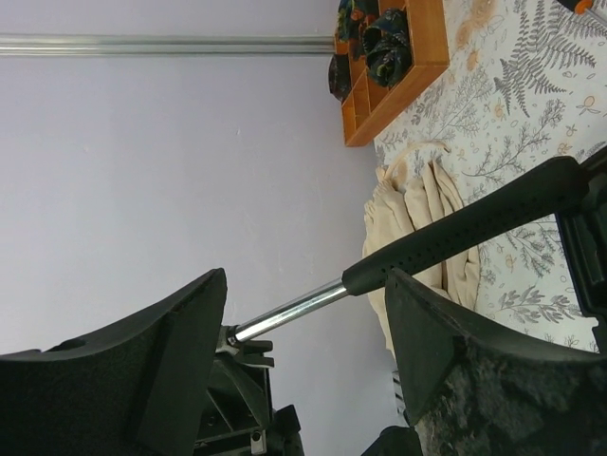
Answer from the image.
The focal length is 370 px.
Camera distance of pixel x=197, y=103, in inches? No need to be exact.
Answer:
Approximately 31 inches
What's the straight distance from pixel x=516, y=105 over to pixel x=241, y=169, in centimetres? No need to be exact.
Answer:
Approximately 53 centimetres
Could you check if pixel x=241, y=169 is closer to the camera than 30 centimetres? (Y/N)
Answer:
N
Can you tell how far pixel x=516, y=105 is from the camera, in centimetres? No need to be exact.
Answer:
Approximately 37 centimetres
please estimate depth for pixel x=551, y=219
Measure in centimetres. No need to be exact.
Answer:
Approximately 34 centimetres
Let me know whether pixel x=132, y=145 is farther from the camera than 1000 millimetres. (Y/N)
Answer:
N
